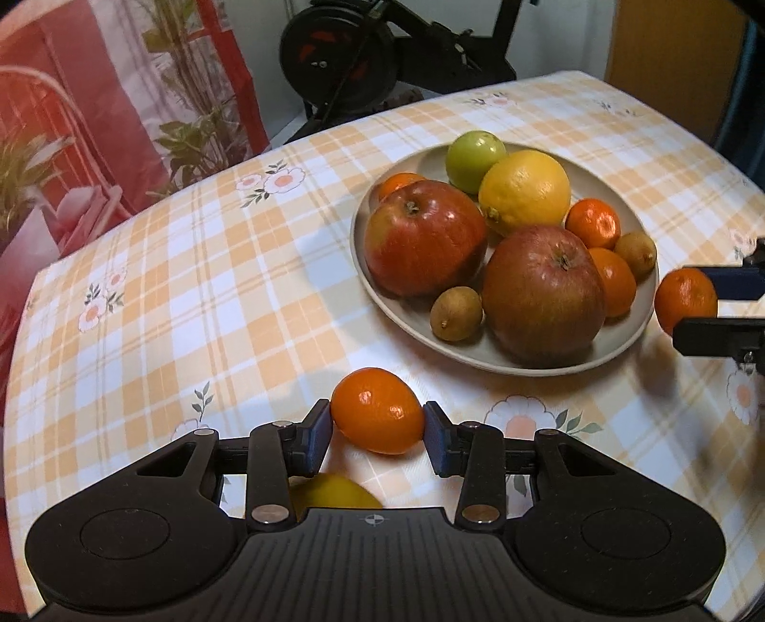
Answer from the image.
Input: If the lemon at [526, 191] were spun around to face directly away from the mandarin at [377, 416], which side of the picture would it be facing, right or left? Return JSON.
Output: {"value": "right"}
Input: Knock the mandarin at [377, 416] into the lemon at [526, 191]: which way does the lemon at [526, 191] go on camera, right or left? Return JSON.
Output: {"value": "right"}
